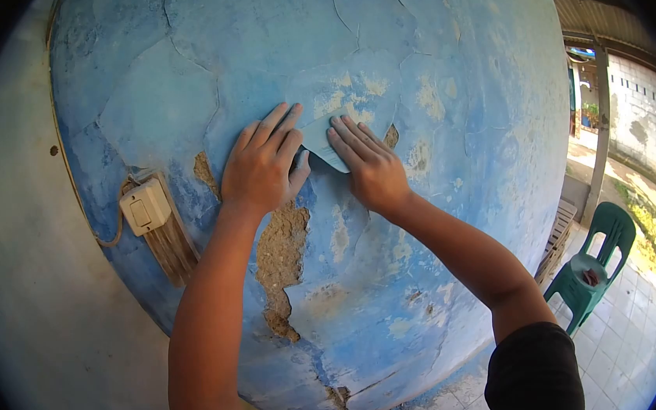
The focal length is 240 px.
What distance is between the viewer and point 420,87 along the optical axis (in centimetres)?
37.5

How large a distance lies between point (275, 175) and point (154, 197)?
16.2 centimetres

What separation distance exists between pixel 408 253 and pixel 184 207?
0.453 meters

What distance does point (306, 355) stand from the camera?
1.727ft

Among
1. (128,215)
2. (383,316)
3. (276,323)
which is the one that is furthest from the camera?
(383,316)

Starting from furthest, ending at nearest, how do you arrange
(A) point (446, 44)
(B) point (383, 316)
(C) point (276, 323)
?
1. (B) point (383, 316)
2. (C) point (276, 323)
3. (A) point (446, 44)

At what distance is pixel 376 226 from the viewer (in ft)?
1.474

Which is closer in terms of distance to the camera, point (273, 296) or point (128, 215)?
point (128, 215)

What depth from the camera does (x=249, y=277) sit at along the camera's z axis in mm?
393

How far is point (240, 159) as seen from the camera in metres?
0.285

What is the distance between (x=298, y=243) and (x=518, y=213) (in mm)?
778

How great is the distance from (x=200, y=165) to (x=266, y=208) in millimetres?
117

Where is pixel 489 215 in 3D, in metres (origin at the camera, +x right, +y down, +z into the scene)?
(0.462, 0.022, 0.577)

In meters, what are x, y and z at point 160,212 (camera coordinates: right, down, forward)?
(-0.215, 0.007, 0.252)

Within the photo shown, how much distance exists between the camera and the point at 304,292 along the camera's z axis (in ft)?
1.459

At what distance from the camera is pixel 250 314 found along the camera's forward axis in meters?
0.423

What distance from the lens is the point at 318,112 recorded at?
339 mm

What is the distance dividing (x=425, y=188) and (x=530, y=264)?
112.1 centimetres

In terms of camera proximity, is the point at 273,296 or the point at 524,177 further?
the point at 524,177

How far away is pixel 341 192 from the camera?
398mm

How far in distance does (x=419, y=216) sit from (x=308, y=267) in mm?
218

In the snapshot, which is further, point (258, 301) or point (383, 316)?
point (383, 316)

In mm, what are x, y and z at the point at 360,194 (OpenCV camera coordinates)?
(47, -15, 342)
